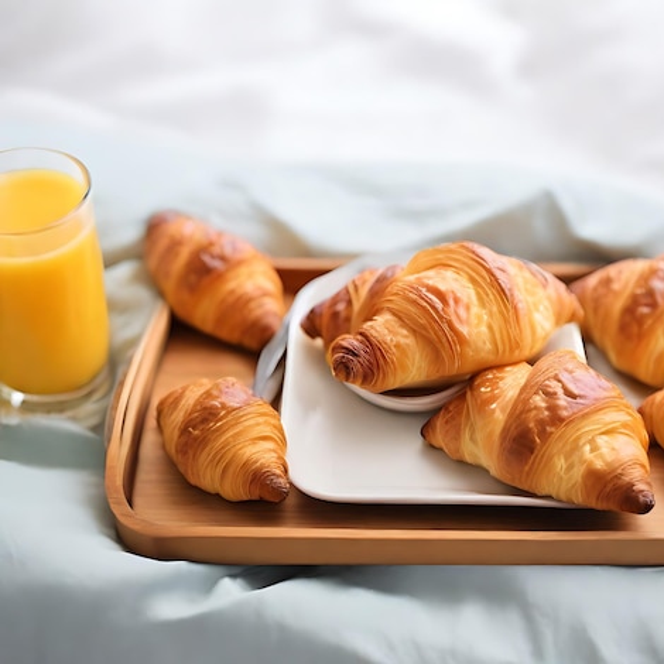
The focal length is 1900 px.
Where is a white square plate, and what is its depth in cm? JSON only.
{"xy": [368, 430], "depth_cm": 101.7}
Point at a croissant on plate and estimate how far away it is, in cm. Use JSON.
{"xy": [451, 318], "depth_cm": 98.2}
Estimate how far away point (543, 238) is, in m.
1.144
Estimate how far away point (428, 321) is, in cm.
98.1
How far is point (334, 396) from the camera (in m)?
1.034
